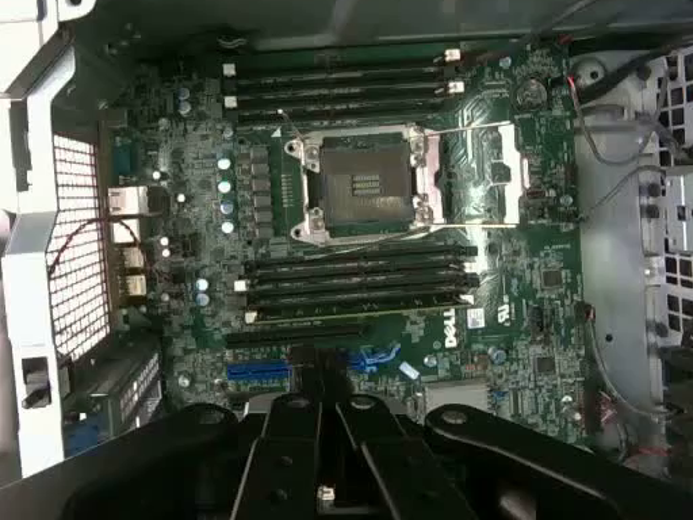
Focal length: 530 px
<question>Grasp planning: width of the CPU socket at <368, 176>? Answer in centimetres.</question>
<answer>About 8.6 centimetres across.</answer>
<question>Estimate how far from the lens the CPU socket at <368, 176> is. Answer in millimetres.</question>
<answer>About 350 millimetres.</answer>
